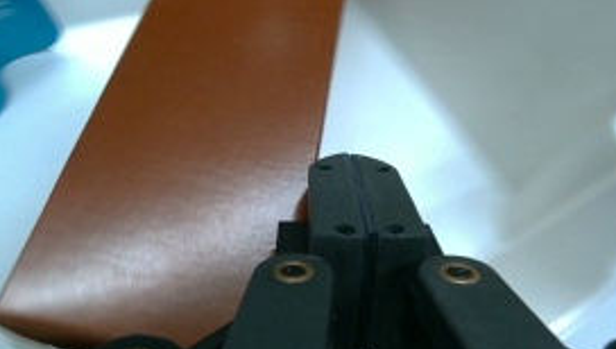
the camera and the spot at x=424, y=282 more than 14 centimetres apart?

No.

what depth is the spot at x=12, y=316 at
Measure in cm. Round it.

10 centimetres.

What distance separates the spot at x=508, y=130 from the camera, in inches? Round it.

7 inches.

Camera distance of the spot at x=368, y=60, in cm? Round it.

20 centimetres.

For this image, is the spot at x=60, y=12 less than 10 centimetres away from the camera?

No.

